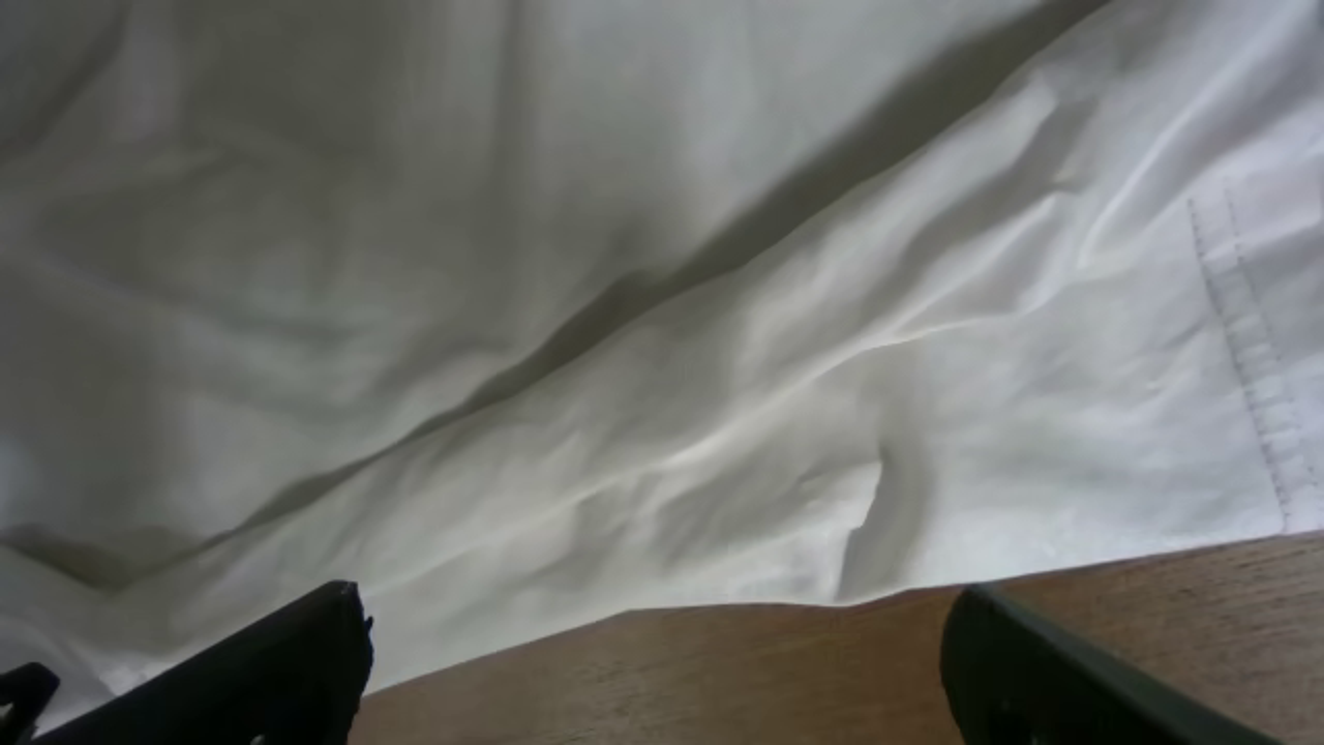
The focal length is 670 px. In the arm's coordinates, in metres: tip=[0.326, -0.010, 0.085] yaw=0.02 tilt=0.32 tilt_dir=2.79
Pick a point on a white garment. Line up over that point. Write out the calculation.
White garment: at (683, 394)
Where the gripper would land: (760, 400)
Offset right in the picture ≈ -0.022 m
Offset up in the picture ≈ -0.001 m
Picture right, in the arm's axes = (cos(yaw), sin(yaw)) = (cos(0.02), sin(0.02)) = (1.000, 0.020)
Picture up, in the arm's axes = (-sin(yaw), cos(yaw)) = (-0.020, 1.000)
Move = offset right × picture right + offset up × picture up = -0.022 × (1.000, 0.020) + (-0.001) × (-0.020, 1.000) = (-0.022, -0.001) m
New position = tip + move = (0.326, -0.010) + (-0.022, -0.001) = (0.304, -0.011) m
Length of the move = √((-0.022)² + (-0.001)²) = 0.022 m
Already lined up (within 0.02 m)? 0.022 ≥ 0.02, so no
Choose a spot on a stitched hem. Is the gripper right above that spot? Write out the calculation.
Stitched hem: at (1242, 330)
Where the gripper would land: (760, 400)
Offset right in the picture ≈ 0.101 m
Offset up in the picture ≈ 0.028 m
Picture right, in the arm's axes = (cos(yaw), sin(yaw)) = (cos(0.02), sin(0.02)) = (1.000, 0.020)
Picture up, in the arm's axes = (-sin(yaw), cos(yaw)) = (-0.020, 1.000)
Move = offset right × picture right + offset up × picture up = 0.101 × (1.000, 0.020) + 0.028 × (-0.020, 1.000) = (0.100, 0.030) m
New position = tip + move = (0.326, -0.010) + (0.100, 0.030) = (0.426, 0.020) m
Length of the move = √(0.100² + 0.030²) = 0.104 m
Lined up (within 0.02 m)? 0.104 ≥ 0.02, so no
